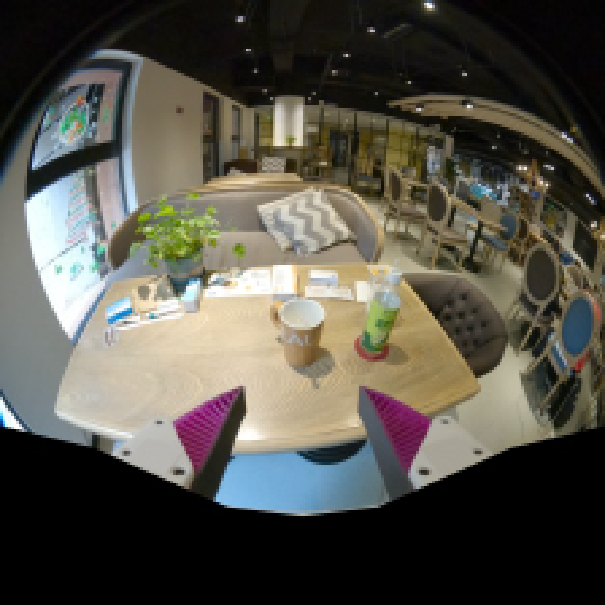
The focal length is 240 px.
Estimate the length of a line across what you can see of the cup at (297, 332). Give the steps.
Real size: about 14.1 cm
Edge pixels: (297, 301), (297, 365)
Apparent size = 365 - 301 = 64 px
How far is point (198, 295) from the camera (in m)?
0.663
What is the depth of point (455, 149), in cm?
483.0
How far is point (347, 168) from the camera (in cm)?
556.6
